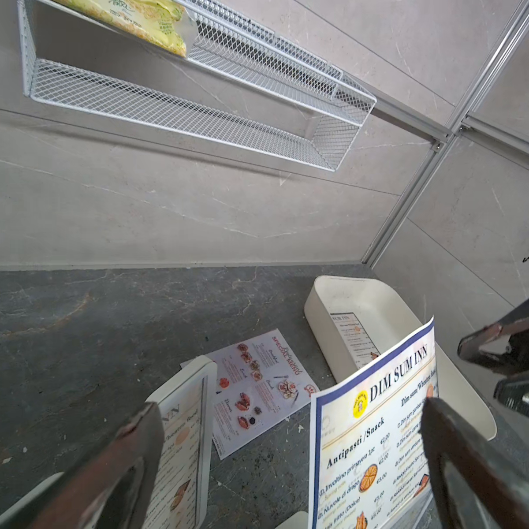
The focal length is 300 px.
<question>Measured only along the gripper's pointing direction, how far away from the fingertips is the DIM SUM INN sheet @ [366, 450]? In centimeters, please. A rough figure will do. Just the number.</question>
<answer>4</answer>
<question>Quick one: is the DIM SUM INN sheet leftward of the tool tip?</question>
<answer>No</answer>
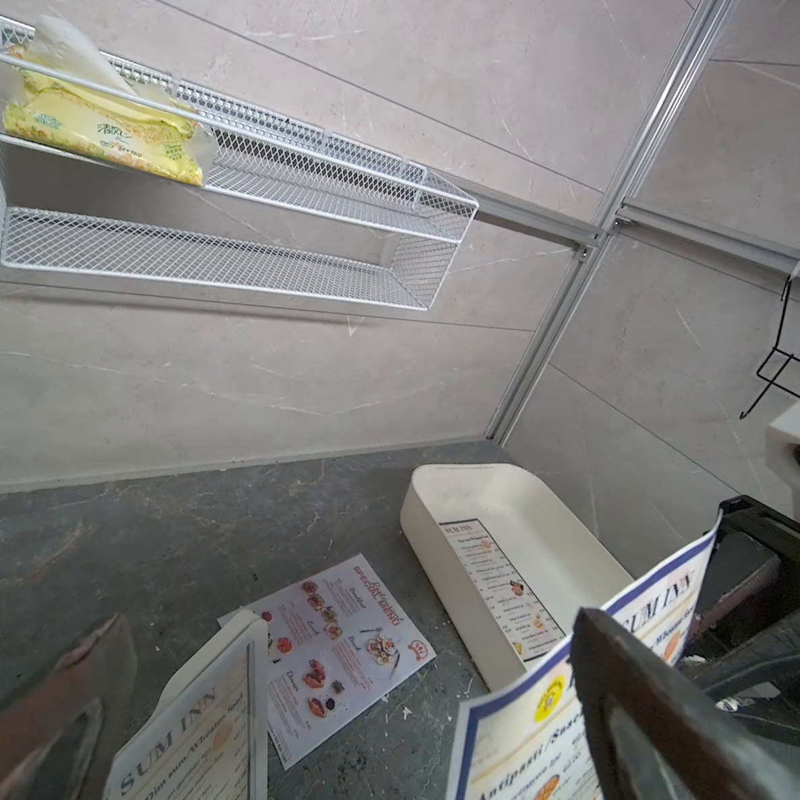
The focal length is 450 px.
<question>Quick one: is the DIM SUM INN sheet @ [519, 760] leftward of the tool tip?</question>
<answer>No</answer>
